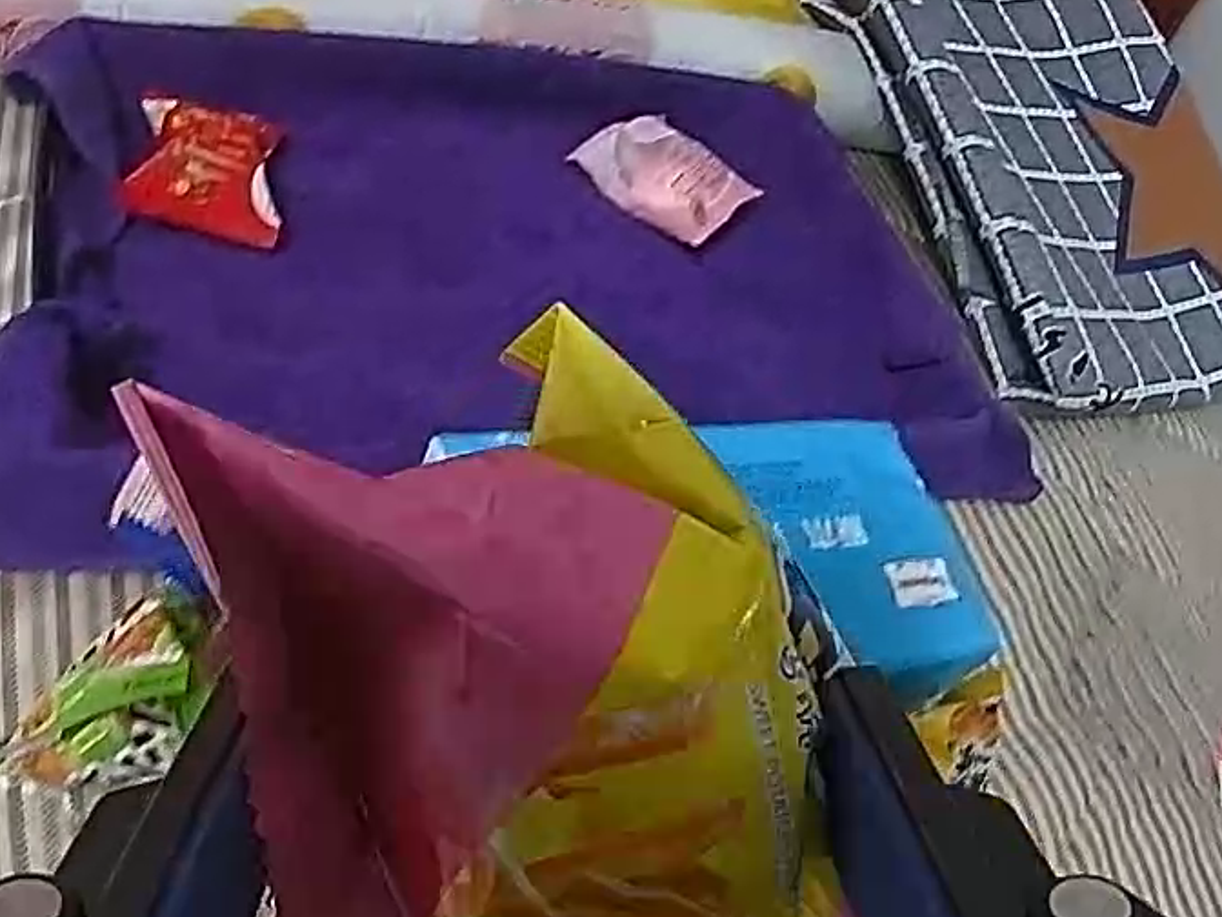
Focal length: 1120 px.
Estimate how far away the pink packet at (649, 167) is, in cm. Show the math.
Real size ≈ 6.5 cm
Opposite edges: (603, 131), (725, 226)
Apparent size = √((725 - 603)² + (226 - 131)²) = 155 px
Depth = focal length · real size / apparent size = 1120 · 6.5 / 155 = 47.0 cm
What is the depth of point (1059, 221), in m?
0.518
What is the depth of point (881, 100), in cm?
53.1
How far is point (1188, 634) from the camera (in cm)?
41.8
